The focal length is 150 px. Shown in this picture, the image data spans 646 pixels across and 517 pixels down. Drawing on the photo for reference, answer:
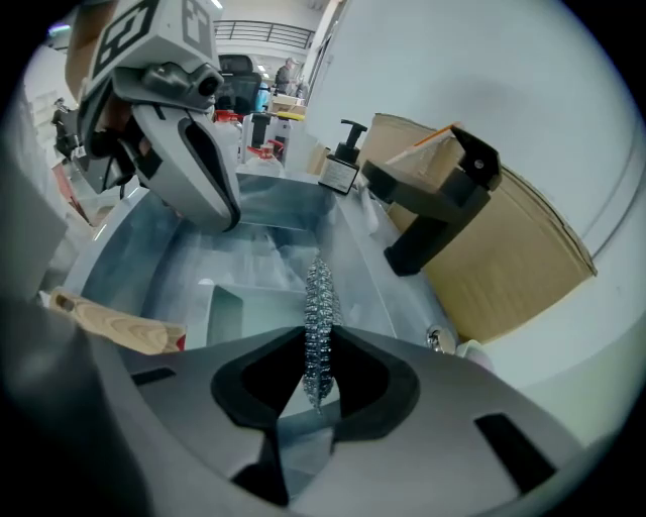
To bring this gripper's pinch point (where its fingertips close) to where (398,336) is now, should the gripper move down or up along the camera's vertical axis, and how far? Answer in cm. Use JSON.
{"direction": "down", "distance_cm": 3.9}

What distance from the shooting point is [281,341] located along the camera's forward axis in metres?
0.078

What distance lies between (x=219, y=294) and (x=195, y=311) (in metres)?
0.069

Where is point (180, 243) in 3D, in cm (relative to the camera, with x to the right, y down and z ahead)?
(-28.5, -1.7, 24.7)

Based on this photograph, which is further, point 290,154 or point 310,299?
point 290,154

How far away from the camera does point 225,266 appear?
263 millimetres

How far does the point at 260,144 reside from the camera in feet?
3.192

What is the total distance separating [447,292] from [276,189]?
365 millimetres

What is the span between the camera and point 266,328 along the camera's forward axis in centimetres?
20.6

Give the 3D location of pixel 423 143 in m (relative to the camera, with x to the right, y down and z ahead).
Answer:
(0.184, -0.194, 0.208)

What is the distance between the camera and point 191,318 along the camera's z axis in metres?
0.184

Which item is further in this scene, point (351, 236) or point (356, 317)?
point (351, 236)

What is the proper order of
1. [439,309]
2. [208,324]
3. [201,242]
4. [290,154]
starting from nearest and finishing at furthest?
1. [208,324]
2. [439,309]
3. [201,242]
4. [290,154]

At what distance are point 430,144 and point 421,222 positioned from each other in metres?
0.178

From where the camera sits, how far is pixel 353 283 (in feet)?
0.729

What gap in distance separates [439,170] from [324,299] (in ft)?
0.985

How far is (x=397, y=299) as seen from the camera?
0.575ft

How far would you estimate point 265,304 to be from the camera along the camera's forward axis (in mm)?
227

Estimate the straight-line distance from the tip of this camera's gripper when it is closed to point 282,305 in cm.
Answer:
14.9

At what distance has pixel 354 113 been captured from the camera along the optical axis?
52.3cm

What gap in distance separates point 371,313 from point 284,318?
13.6 cm

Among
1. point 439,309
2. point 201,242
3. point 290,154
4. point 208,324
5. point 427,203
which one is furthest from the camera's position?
point 290,154

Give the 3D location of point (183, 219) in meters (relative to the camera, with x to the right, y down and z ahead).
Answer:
(-0.318, -0.076, 0.282)

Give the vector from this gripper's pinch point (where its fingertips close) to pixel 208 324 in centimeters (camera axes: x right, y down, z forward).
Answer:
(-11.8, 2.8, 3.3)

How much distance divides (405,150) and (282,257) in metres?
0.328

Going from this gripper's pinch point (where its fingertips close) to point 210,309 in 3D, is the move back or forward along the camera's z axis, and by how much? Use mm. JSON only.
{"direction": "forward", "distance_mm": 46}
